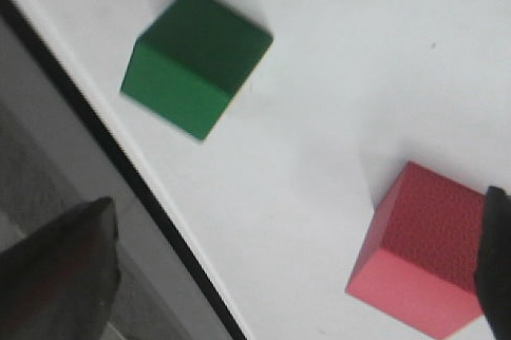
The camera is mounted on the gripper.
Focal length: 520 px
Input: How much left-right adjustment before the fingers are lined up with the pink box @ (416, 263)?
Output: 5.8 cm to the right, approximately.
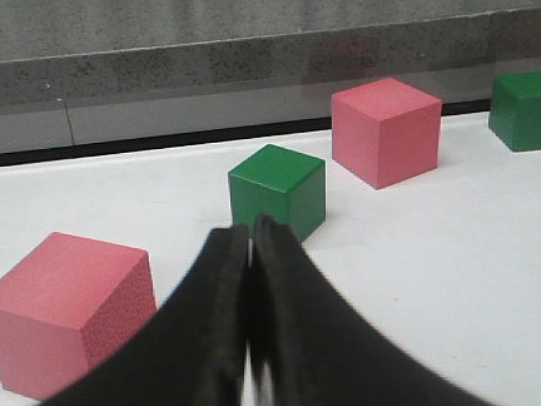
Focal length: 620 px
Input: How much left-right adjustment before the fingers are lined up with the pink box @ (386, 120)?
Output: 10.4 cm to the right, approximately.
